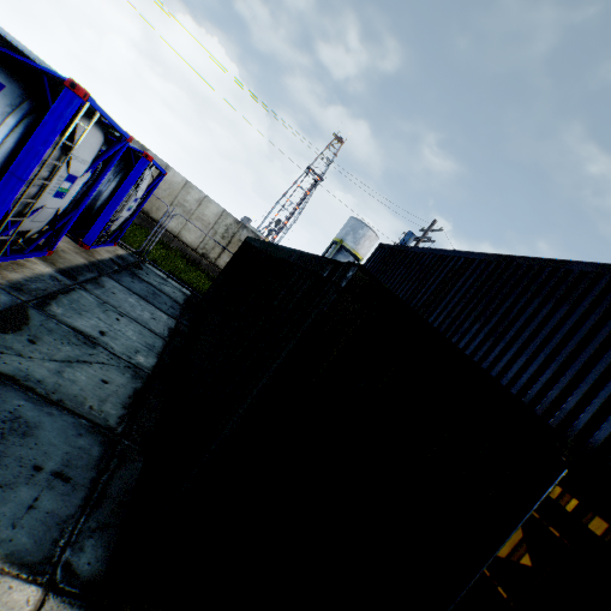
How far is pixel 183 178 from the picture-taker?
70.2 ft

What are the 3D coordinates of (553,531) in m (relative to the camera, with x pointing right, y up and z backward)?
(2.92, -2.66, -4.33)

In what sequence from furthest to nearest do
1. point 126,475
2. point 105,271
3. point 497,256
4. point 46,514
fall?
point 105,271 → point 497,256 → point 126,475 → point 46,514

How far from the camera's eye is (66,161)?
20.3 ft

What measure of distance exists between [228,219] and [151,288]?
1171 centimetres

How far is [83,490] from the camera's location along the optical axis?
3436 millimetres

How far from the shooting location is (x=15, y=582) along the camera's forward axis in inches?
95.9

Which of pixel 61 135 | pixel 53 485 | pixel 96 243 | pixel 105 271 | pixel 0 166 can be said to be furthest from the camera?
pixel 96 243

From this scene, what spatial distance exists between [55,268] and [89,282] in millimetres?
697

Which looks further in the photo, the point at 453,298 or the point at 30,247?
the point at 453,298

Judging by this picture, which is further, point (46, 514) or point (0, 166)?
point (0, 166)

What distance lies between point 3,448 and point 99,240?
9.30 metres

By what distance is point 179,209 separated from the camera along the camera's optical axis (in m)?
21.6

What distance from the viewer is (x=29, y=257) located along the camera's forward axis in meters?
7.37

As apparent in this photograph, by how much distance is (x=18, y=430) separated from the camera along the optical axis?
357 centimetres

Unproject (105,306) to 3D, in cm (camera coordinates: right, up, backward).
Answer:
(-400, -5, -773)

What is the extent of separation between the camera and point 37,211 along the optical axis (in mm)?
6454

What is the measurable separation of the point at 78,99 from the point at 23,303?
9.78 ft

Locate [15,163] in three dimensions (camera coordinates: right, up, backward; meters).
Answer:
(-3.94, 1.90, -5.39)

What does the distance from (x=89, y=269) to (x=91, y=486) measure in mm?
6880

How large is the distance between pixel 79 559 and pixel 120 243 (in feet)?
40.5

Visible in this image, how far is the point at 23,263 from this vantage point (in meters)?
6.99

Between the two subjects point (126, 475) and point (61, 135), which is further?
point (61, 135)
